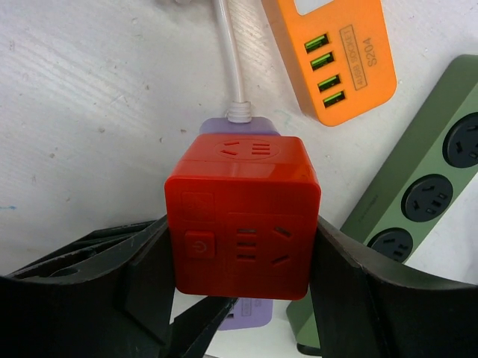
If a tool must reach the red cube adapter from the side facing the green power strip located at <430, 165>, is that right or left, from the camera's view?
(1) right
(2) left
1
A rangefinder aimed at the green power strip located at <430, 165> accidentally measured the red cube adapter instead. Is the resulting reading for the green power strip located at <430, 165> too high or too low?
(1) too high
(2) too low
2
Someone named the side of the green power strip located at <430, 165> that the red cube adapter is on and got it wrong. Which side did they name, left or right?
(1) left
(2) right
2
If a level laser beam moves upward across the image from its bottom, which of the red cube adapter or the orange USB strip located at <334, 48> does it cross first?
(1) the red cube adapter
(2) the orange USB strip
1
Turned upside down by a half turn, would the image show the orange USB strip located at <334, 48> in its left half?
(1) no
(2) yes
2
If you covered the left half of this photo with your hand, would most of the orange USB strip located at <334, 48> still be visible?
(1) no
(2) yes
2
